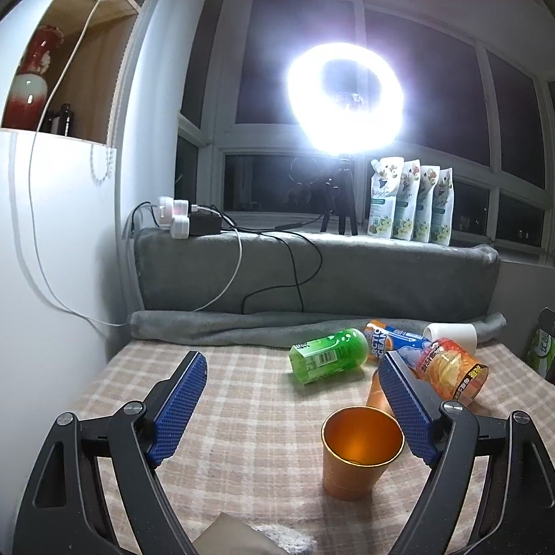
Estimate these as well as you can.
Sorting objects by depth in ascending order, with depth measured from the camera, which comes last, the orange metal cup or the green bottle seen at (x=328, y=354)?
[1] the green bottle
[2] the orange metal cup
1
Which of the green bottle seen at (x=328, y=354) or the orange metal cup could a straight wire from the camera reach only using the longer length?
[1] the green bottle
[2] the orange metal cup
1
Calling sorted(objects, key=lambda o: o.y) on pixel coordinates with y pointing down, which is last, the orange metal cup or the green bottle seen at (x=328, y=354)?
[1] the green bottle
[2] the orange metal cup
2
